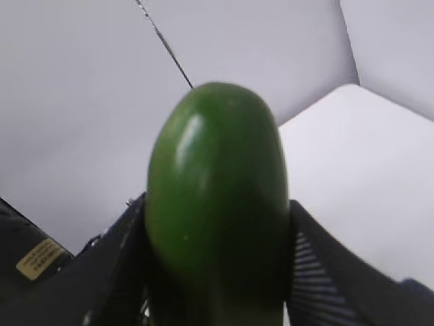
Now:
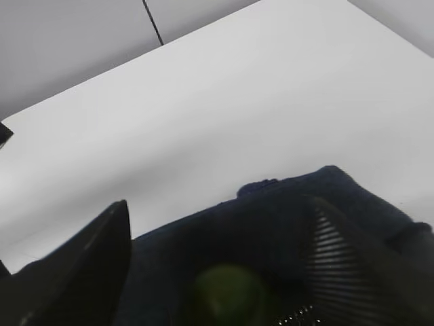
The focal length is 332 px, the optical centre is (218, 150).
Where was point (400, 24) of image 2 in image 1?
out of view
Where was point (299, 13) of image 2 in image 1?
[347, 102]
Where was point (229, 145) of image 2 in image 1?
hidden
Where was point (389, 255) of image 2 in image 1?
on the gripper
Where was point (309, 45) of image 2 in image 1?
[363, 129]
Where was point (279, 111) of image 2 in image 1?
[348, 193]
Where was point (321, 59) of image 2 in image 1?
[377, 141]
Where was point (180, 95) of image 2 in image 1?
hidden
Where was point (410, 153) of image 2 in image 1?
out of view
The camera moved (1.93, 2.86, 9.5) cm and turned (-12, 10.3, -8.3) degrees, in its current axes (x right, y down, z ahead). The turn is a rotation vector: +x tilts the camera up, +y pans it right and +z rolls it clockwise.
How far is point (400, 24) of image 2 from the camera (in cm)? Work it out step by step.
Same point in image 1: out of view, so can't triangulate
Estimated depth ~ 47.7 cm
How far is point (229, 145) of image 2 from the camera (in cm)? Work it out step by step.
Same point in image 1: hidden, so can't triangulate
Estimated depth ~ 43.6 cm
